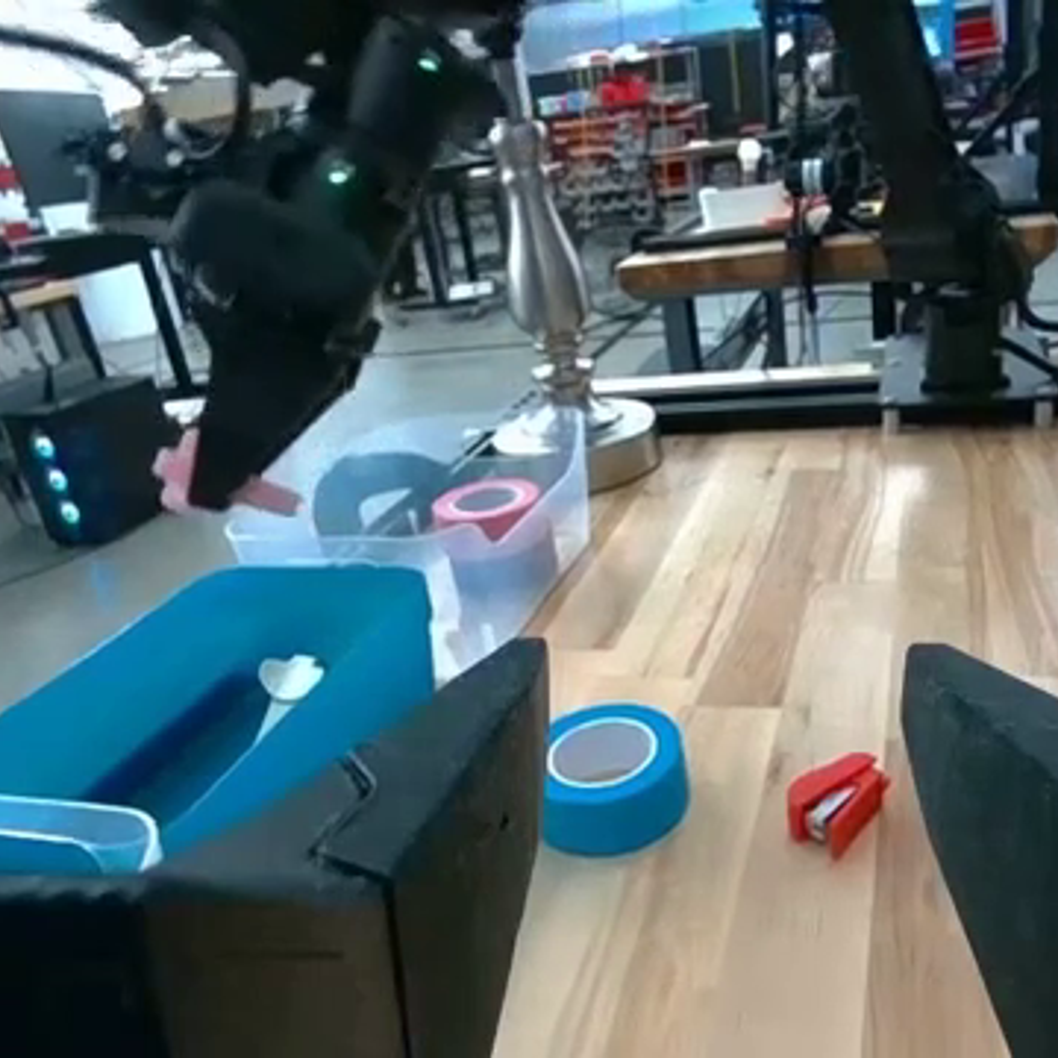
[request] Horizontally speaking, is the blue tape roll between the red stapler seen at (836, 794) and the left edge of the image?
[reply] yes
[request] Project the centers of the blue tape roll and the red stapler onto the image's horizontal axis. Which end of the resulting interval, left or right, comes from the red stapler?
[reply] right
